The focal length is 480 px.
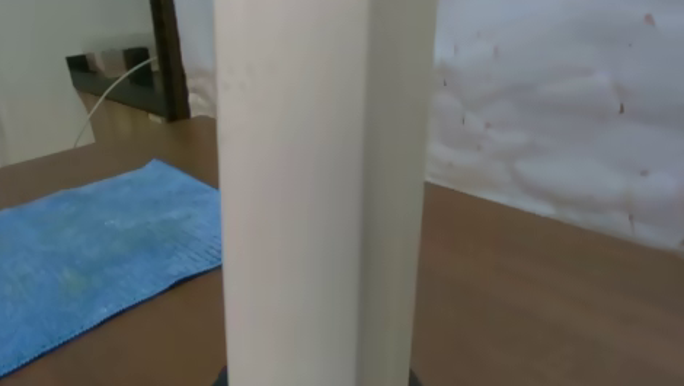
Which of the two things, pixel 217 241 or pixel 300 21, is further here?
pixel 217 241

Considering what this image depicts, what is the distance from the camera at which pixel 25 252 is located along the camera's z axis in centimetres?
44.6

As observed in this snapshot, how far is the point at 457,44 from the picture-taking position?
0.503 m

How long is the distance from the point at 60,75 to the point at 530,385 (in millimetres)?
1611

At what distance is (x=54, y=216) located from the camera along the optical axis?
0.519 metres

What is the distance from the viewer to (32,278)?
0.405 metres

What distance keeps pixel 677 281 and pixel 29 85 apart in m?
1.627

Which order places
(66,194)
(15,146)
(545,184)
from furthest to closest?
(15,146)
(66,194)
(545,184)

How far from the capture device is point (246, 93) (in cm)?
5.5

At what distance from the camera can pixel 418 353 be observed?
0.315 m

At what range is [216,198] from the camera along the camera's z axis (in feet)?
1.795

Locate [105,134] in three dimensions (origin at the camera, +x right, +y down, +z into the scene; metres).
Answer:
(-0.690, -0.170, 1.356)

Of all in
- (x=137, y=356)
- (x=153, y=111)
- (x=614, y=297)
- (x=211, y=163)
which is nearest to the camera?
(x=137, y=356)

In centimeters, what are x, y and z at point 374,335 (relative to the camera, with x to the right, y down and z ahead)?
(0.4, 1.8, 6.0)

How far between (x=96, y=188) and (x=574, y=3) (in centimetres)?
55.6

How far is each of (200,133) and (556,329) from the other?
2.100ft

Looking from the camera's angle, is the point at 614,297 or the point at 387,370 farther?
the point at 614,297

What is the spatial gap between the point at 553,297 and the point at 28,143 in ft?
5.188

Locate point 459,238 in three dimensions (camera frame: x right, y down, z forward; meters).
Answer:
(0.109, 0.043, 0.452)

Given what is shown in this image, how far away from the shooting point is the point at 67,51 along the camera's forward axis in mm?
1456

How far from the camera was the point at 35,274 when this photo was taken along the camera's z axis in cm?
41.0

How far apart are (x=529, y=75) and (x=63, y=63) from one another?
4.824 feet

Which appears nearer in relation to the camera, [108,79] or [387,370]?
[387,370]
